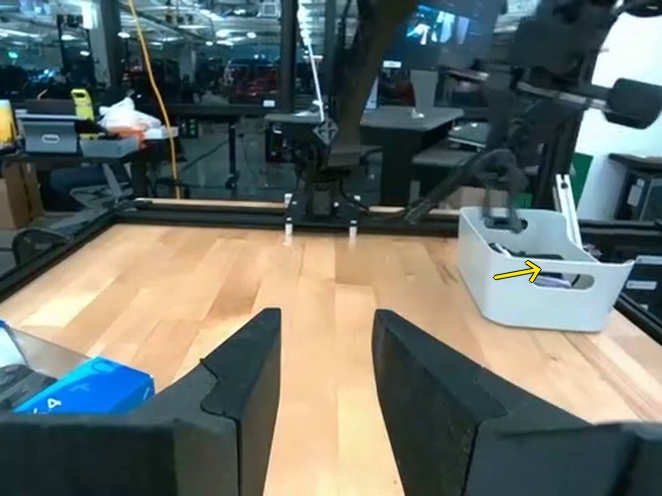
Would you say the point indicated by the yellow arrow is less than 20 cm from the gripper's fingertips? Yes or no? no
